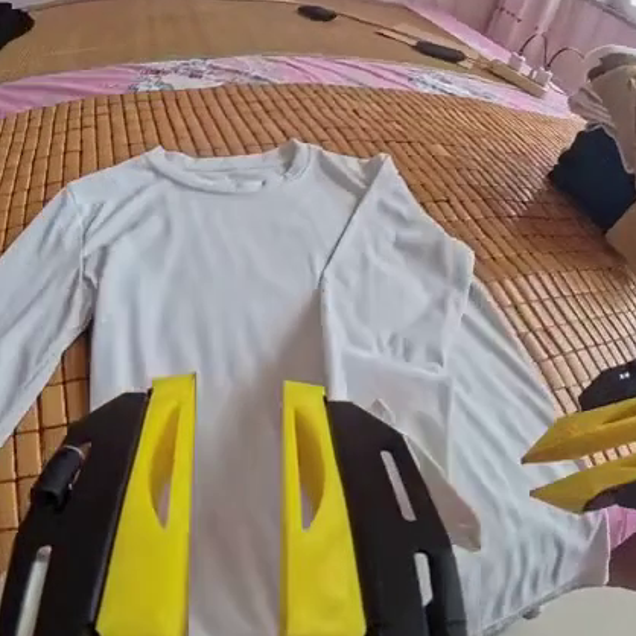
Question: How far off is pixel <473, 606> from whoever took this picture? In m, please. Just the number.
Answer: 0.33

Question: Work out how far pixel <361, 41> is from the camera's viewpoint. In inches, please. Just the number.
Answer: 48

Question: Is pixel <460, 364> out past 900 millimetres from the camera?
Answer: No

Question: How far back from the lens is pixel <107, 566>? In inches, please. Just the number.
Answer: 2

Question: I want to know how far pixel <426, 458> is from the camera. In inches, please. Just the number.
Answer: 15

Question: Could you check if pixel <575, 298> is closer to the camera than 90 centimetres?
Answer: Yes

